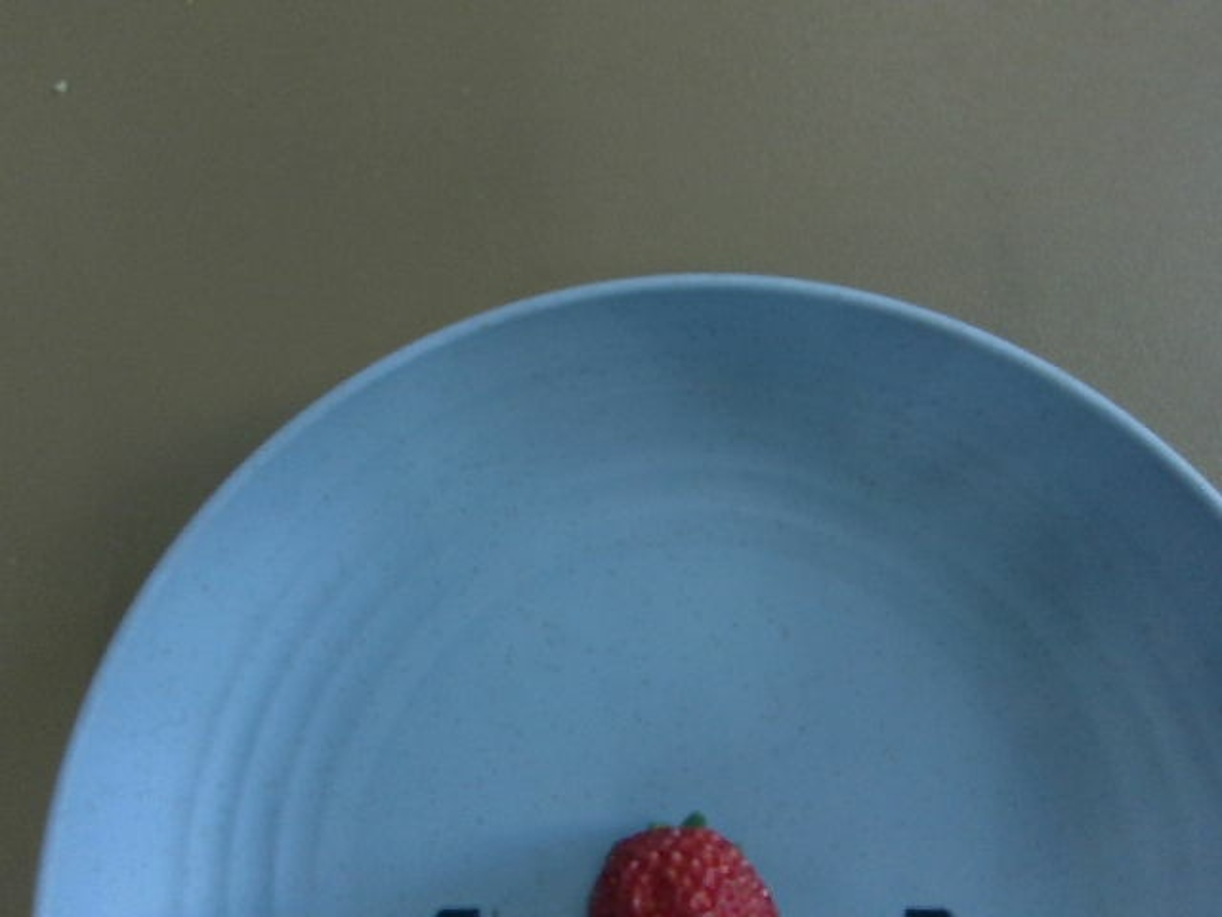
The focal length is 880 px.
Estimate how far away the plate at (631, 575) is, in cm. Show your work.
Real span ≈ 10.3 cm
Edge pixels: (627, 281), (627, 835)
Span in pixels = 835 − 281 = 554 px
Distance = focal length × real span ÷ span in pixels = 880 × 10.3 ÷ 554 = 16.4 cm
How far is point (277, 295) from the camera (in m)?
0.189
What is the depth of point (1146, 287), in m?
0.175
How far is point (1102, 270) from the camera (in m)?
0.176
